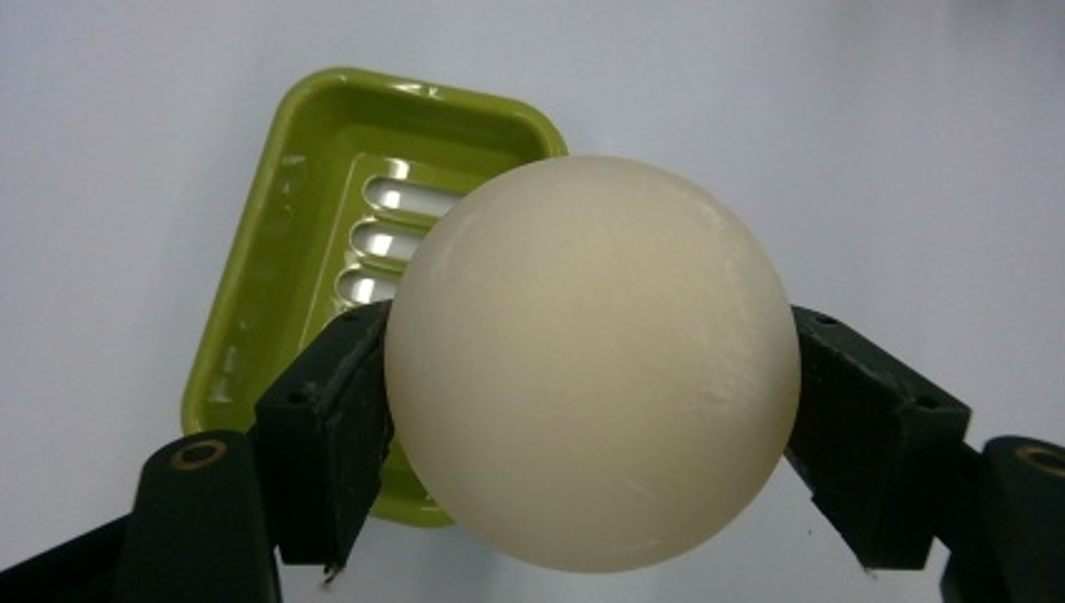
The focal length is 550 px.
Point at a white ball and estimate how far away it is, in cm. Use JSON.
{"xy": [594, 345], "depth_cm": 7.6}
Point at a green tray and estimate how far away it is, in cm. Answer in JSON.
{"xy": [385, 144], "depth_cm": 19.2}
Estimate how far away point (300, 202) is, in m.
0.177
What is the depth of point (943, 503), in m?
0.068
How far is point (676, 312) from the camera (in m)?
0.076
